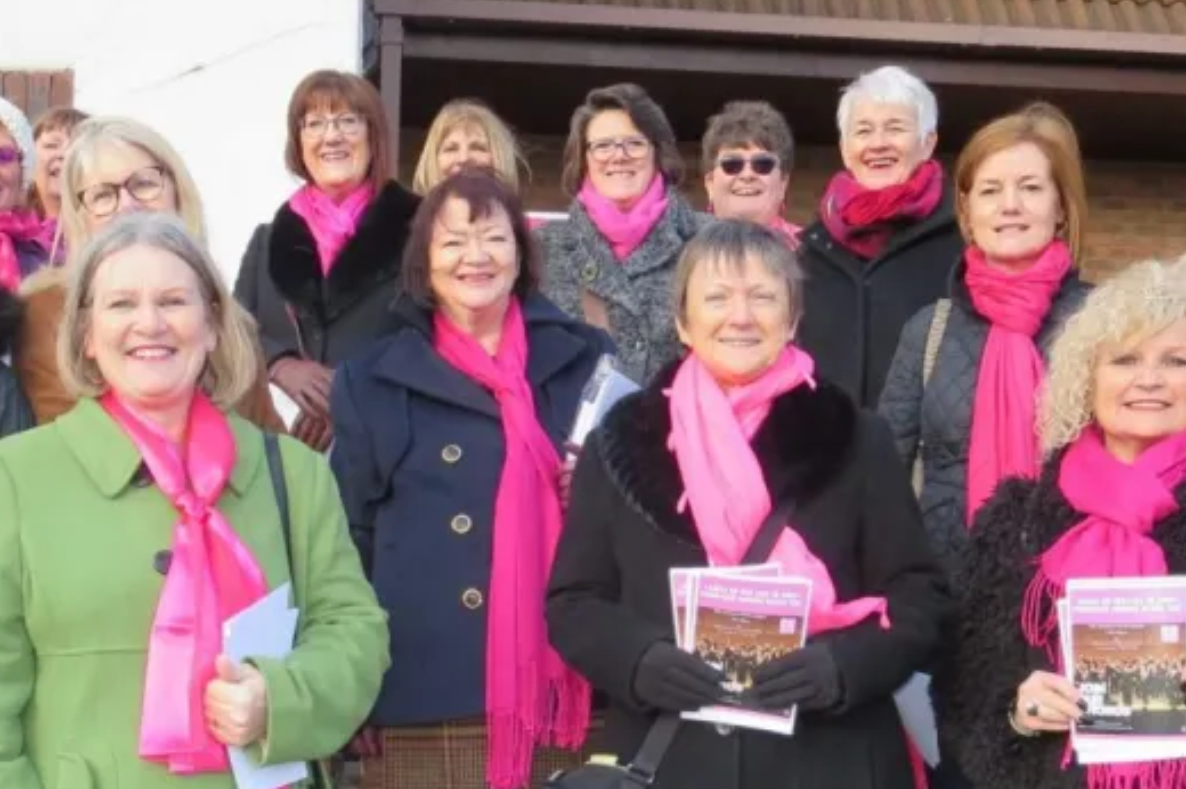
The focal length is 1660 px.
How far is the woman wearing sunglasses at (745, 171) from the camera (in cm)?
385.0
